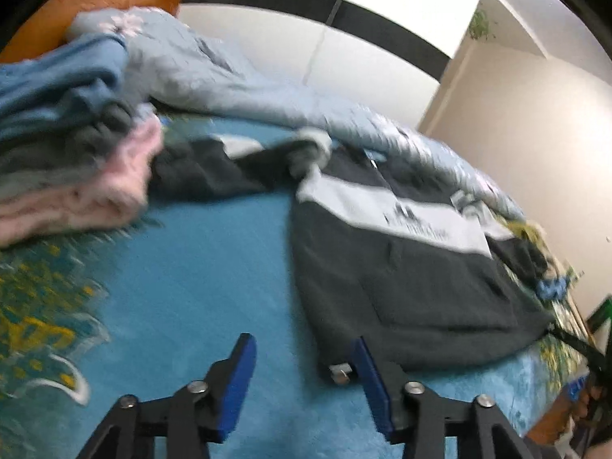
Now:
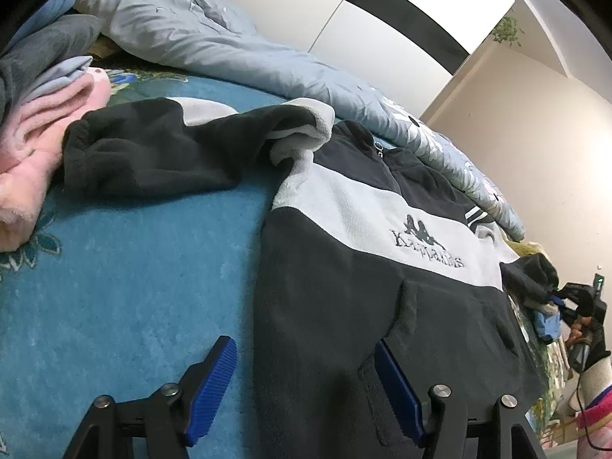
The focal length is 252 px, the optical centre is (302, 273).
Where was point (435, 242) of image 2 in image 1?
[421, 221]
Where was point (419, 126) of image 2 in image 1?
[408, 137]
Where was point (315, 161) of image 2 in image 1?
[321, 173]
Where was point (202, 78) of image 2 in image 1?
[222, 118]
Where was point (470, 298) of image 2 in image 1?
[453, 257]
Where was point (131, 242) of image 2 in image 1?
[209, 221]
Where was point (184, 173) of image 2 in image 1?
[235, 183]
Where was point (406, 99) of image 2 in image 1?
[400, 113]
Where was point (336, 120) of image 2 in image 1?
[334, 144]
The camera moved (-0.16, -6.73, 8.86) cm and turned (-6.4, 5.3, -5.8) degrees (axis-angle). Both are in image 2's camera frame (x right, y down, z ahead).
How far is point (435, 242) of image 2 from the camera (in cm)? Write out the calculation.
Same point in image 1: (421, 221)
Lens distortion: too large to triangulate
Depth by eye ≈ 28.7 cm
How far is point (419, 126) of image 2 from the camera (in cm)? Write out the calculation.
Same point in image 1: (408, 137)
Lens distortion: too large to triangulate
Depth by eye ≈ 53.6 cm
